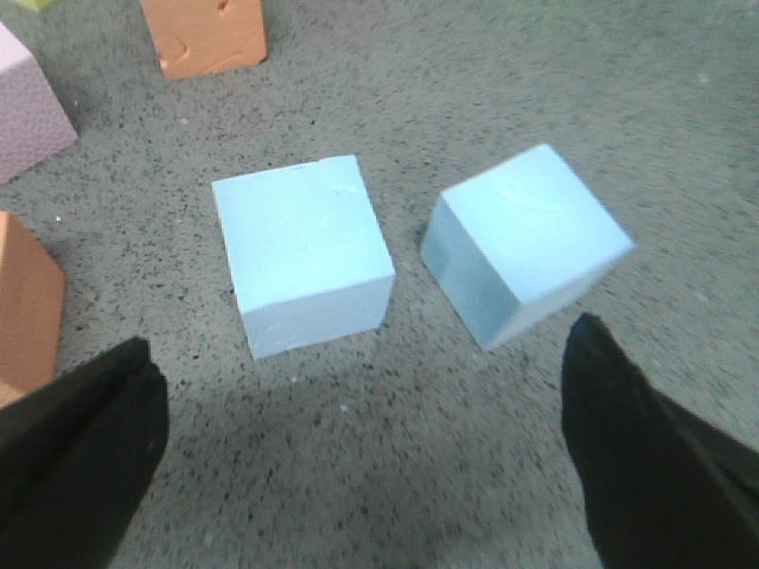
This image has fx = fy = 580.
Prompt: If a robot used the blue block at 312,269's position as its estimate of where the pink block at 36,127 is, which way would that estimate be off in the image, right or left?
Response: right

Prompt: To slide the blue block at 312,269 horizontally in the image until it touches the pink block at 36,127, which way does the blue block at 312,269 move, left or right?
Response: left

